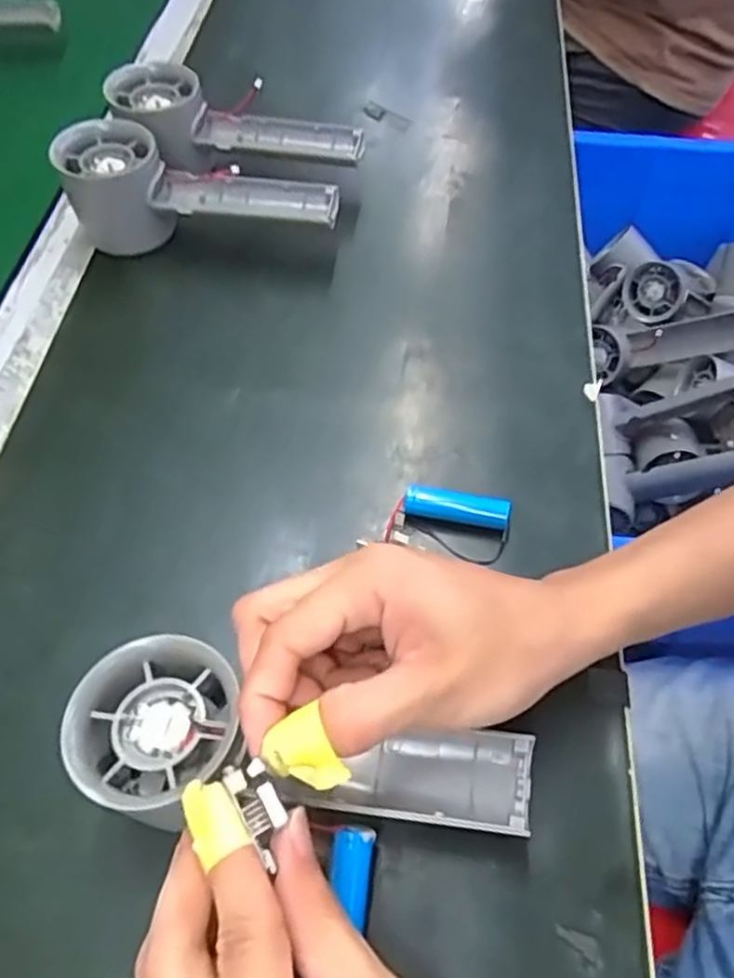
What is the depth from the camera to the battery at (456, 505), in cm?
34.7
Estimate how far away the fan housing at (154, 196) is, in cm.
43.5
